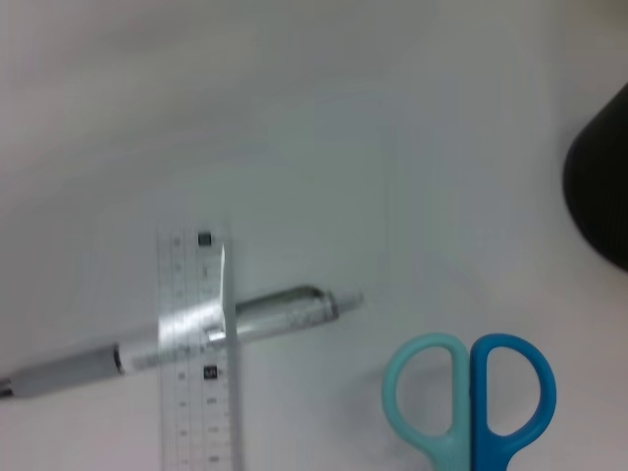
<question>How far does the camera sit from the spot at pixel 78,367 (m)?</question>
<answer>0.229 m</answer>
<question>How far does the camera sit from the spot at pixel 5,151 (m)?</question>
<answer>0.256 m</answer>
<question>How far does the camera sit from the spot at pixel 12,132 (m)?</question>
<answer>0.259 m</answer>
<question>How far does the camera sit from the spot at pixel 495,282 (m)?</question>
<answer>0.246 m</answer>
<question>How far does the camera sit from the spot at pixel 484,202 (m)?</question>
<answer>0.256 m</answer>
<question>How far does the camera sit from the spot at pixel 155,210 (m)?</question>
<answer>0.250 m</answer>
